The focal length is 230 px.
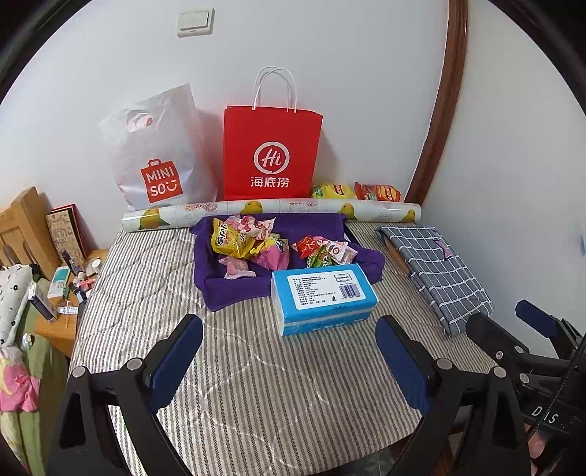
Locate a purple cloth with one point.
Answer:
(227, 289)

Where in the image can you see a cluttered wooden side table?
[62, 297]

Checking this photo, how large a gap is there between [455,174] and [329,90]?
0.505m

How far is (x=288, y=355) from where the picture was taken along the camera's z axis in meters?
0.306

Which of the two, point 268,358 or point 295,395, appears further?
point 268,358

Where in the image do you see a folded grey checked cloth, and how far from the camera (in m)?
(436, 271), 0.463 m

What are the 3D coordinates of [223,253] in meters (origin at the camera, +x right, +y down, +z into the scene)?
(-0.122, -0.002, 0.407)

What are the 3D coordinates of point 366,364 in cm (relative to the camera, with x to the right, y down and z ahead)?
(11.9, 17.0, 30.4)

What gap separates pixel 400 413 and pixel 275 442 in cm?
18.3

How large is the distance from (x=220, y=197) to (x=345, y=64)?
0.527 metres

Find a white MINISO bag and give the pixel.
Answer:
(158, 154)

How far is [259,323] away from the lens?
34.5 cm

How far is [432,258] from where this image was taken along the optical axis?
1.650 feet

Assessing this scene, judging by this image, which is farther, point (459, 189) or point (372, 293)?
point (459, 189)

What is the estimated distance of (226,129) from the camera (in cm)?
42.6

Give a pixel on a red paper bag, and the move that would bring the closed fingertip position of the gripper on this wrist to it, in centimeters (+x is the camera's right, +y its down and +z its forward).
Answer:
[271,154], offset (-4.0, -27.0, 36.0)

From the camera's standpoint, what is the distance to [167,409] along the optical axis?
21.3cm

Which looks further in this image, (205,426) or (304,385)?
(304,385)

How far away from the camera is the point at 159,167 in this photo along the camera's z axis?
416 millimetres

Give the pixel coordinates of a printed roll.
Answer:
[271,211]

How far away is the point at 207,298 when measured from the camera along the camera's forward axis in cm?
34.3

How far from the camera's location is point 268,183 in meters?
0.544

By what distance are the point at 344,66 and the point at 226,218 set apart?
20.78 inches
